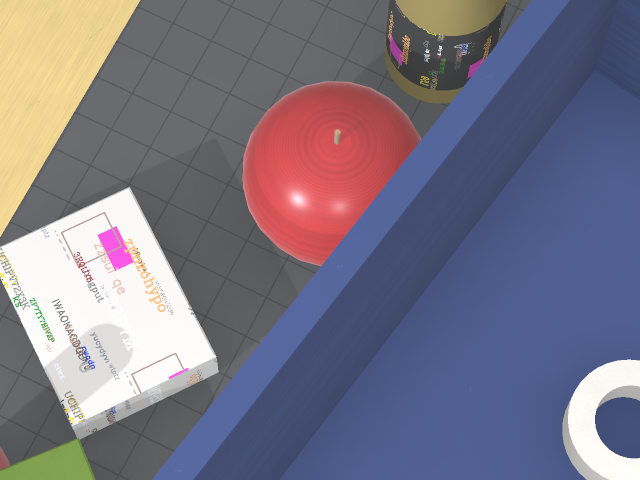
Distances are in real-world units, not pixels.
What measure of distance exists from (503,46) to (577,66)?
0.13 metres

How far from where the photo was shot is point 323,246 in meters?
0.84

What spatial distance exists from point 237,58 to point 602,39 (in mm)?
169

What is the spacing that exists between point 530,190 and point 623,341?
0.08 m

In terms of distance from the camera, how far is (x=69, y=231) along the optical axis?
867 mm

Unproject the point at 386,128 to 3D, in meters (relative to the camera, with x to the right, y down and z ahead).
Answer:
(0.028, -0.047, 0.839)

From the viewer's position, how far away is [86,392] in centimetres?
84.3

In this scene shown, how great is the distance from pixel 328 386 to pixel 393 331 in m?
0.07

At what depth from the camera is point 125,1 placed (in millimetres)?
1656

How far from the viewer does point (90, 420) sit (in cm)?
84.4

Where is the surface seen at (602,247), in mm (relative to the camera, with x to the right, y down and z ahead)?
(127, 3, 893)

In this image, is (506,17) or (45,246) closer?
(45,246)

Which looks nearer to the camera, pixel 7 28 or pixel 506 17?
pixel 506 17

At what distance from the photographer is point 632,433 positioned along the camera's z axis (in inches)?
34.02

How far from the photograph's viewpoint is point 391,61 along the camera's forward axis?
909 mm

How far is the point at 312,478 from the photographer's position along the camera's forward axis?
2.807 ft

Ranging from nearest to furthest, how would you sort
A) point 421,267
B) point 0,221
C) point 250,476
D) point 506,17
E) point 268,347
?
point 268,347, point 250,476, point 421,267, point 506,17, point 0,221

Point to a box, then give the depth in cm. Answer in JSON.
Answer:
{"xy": [105, 313], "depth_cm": 85.5}
